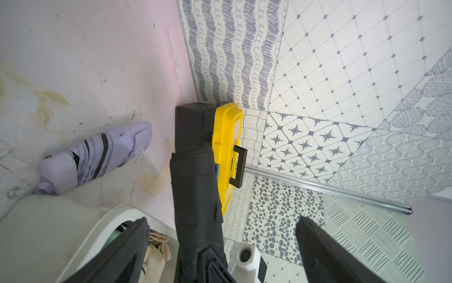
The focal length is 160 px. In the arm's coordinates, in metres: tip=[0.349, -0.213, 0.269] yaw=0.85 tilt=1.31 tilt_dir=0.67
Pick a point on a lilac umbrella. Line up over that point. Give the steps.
Lilac umbrella: pixel (98, 157)
Going straight down, the gripper lands: left of the picture
Offset right in the picture ≈ 0.070 m
Offset up in the picture ≈ -0.061 m
Picture right, in the arm's axes = (cos(yaw), sin(yaw)) = (cos(0.85), sin(0.85)) = (0.660, 0.751)
Picture up, in the arm's axes = (-sin(yaw), cos(yaw)) = (-0.751, 0.660)
Move = offset right * picture right + offset up * picture up = 0.070 * (0.660, 0.751) + (-0.061) * (-0.751, 0.660) = (0.092, 0.012) m
Goal = tip + move = (0.349, -0.213) + (0.092, 0.012) = (0.441, -0.201) m
Length of the move = sqrt(0.092^2 + 0.012^2) = 0.093 m
Already lined up (within 0.02 m)? 0.093 >= 0.02, so no
